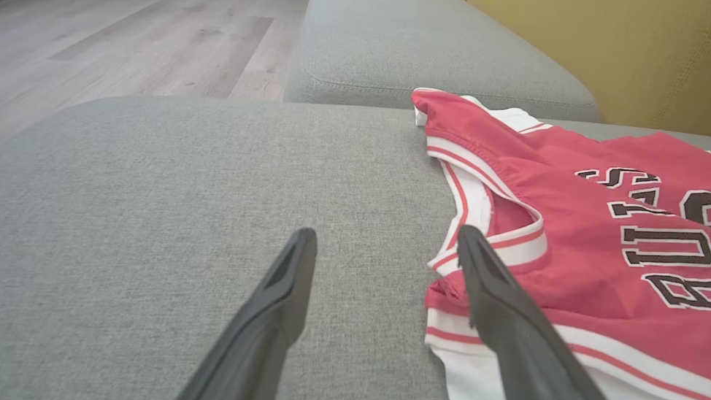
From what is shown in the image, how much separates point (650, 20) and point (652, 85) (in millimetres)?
111

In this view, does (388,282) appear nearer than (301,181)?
Yes

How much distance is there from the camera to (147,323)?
17.2 cm

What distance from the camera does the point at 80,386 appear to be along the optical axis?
0.491 feet

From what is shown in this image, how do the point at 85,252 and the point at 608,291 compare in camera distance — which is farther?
the point at 85,252

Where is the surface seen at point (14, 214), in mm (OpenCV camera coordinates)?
(-214, 9, 231)

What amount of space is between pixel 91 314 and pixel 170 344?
44mm

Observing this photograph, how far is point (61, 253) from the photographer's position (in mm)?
204

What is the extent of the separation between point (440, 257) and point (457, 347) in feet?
0.173

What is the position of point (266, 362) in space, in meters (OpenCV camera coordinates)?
(-0.018, 0.032, 0.071)

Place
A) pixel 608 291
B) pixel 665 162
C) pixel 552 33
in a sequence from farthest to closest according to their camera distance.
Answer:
pixel 552 33 → pixel 665 162 → pixel 608 291

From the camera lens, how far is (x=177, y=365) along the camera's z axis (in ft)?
0.516

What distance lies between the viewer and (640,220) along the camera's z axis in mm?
215

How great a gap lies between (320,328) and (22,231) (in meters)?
0.191

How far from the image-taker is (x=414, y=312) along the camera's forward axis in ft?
0.591

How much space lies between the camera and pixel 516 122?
357 millimetres

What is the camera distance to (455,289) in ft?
0.571

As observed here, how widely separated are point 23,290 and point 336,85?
453mm

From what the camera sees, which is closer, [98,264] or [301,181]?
[98,264]

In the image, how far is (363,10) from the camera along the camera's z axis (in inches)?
32.80

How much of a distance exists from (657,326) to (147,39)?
2008 millimetres

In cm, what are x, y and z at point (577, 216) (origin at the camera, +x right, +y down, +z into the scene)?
(14.4, 1.1, 21.9)

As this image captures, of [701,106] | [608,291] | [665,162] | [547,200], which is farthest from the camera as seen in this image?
[701,106]
